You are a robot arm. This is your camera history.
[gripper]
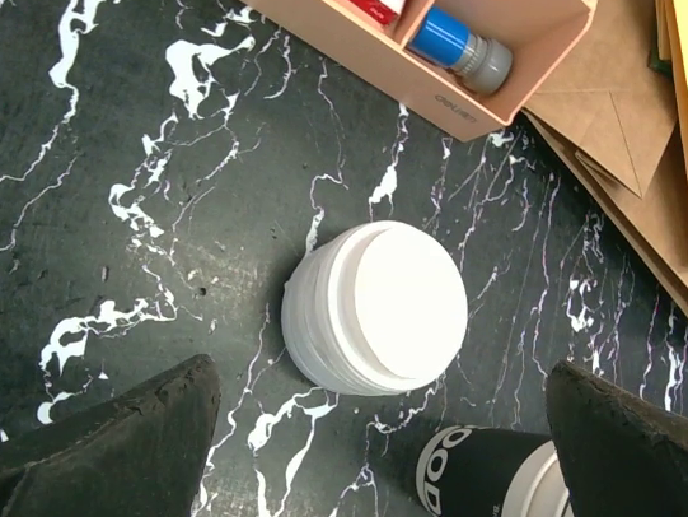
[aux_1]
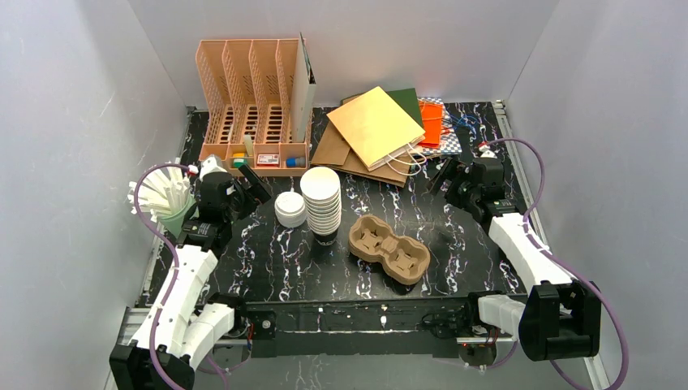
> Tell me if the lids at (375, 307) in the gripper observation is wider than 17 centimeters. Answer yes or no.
No
